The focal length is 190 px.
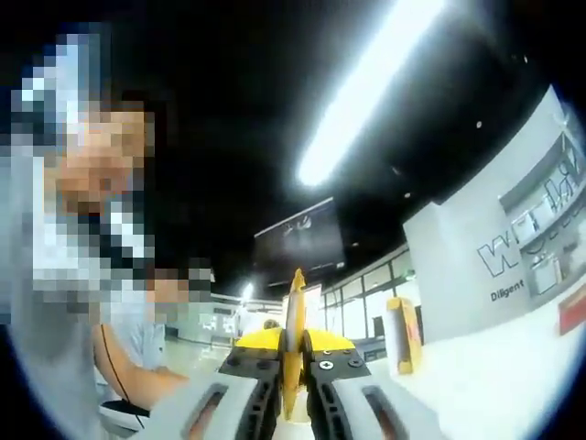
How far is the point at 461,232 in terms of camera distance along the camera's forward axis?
6.658 feet

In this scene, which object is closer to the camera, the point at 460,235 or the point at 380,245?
the point at 460,235

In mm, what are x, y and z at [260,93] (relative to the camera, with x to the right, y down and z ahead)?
(-352, -1424, 1499)

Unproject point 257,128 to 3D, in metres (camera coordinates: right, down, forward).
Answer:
(-0.415, -1.181, 1.825)

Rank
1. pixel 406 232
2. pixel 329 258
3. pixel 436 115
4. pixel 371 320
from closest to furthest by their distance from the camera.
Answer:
pixel 329 258, pixel 436 115, pixel 406 232, pixel 371 320

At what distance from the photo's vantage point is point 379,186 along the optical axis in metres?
2.50

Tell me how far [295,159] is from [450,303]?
289.7 centimetres

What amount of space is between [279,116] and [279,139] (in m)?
0.28

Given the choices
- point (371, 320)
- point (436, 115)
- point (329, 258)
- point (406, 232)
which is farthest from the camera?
point (371, 320)

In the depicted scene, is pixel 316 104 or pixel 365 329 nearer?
pixel 316 104

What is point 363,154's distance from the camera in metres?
2.13

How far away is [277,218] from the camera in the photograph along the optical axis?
291.0cm

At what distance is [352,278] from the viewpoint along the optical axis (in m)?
4.60

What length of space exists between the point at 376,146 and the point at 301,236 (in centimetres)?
180.4

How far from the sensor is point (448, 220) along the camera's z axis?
226.1 cm

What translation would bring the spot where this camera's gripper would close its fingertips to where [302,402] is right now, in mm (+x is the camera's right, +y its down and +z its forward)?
(2, 280, 157)

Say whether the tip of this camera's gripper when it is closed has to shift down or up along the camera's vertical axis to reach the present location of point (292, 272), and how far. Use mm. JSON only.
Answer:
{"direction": "down", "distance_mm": 117}

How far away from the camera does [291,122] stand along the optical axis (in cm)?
177.9

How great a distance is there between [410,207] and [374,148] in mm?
1302

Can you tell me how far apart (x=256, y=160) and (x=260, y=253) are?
145.2 cm

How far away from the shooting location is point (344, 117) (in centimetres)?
147.8

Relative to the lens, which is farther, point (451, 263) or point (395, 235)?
point (395, 235)

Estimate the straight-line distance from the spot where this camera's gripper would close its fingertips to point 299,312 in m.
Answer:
0.02

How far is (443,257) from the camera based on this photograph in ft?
7.39

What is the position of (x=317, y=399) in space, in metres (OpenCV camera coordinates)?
(0.008, 0.058, 0.051)

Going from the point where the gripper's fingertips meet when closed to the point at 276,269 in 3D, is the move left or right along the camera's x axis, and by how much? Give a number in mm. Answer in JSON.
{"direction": "left", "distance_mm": 112}

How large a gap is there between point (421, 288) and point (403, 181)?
1687 millimetres
